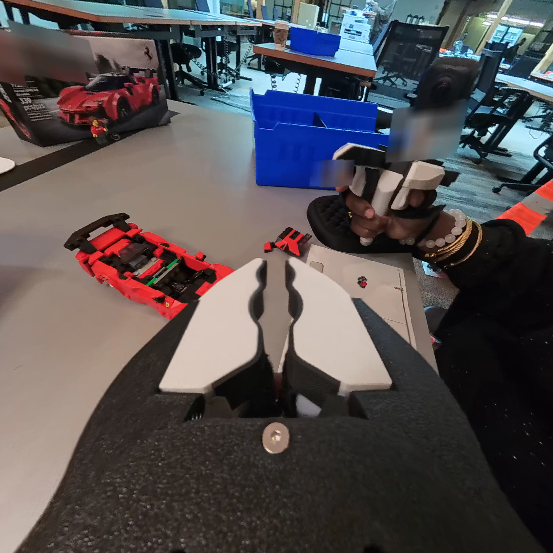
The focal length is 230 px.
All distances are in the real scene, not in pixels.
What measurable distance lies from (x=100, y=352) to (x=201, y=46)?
4.74 meters

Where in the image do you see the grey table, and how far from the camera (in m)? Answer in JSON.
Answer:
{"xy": [149, 185], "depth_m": 0.369}

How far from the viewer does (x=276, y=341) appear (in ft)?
0.71

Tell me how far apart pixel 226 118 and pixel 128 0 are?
247.27 inches

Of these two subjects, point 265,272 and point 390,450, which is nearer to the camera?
point 390,450

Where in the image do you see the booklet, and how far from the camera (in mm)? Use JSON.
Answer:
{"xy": [371, 287], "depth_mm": 280}

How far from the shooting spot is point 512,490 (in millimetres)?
163

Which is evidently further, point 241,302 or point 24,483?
point 24,483

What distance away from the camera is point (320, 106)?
1.635 feet

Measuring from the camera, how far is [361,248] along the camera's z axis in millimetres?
315

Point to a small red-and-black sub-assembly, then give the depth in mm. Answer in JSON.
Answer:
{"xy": [287, 240], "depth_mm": 294}

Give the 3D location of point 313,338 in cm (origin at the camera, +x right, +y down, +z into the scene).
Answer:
(1.2, 2.1, 7.8)

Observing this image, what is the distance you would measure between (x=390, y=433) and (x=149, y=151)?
0.55 metres

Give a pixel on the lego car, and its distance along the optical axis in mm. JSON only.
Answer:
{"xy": [146, 266], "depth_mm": 240}

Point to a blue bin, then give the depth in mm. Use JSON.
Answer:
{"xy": [302, 143], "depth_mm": 357}

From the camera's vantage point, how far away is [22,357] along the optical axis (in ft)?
0.59

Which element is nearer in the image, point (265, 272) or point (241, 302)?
point (241, 302)

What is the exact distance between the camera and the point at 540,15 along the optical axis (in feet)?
13.31

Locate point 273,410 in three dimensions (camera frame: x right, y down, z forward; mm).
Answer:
(-2, 103, 178)

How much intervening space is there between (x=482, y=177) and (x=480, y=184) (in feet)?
0.80

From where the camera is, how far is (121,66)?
43.5 centimetres

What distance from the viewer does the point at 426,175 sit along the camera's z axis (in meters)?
0.18
